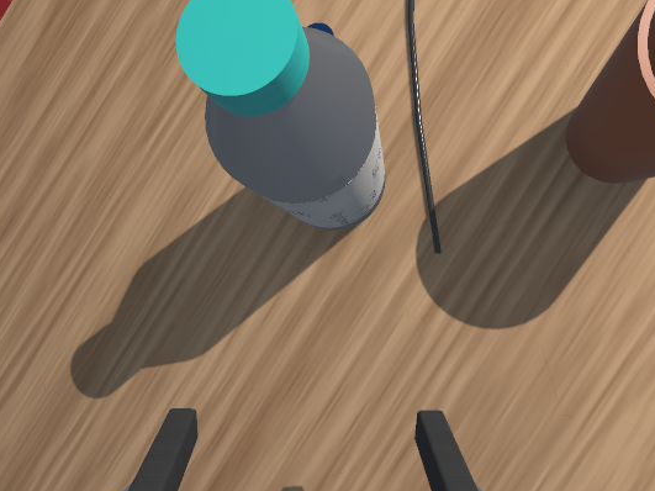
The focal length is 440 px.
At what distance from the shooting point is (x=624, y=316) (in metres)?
0.223

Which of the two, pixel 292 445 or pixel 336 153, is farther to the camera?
pixel 292 445

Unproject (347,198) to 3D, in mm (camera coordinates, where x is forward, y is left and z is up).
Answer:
(177, -8, 19)

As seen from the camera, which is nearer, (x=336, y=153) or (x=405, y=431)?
(x=336, y=153)

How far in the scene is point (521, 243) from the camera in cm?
23.4

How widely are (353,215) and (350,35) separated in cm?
11.7

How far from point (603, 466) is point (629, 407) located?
33 mm

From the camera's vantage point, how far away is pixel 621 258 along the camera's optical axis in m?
0.225

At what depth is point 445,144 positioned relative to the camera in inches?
9.63

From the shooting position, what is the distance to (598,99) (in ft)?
0.593

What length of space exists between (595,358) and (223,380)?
7.94 inches

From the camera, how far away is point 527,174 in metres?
0.236

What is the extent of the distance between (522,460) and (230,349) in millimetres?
169

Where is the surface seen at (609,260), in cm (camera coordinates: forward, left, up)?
(22.6, -14.7, -0.8)

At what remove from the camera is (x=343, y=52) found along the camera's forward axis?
138 millimetres

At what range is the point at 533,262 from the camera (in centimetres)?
23.2
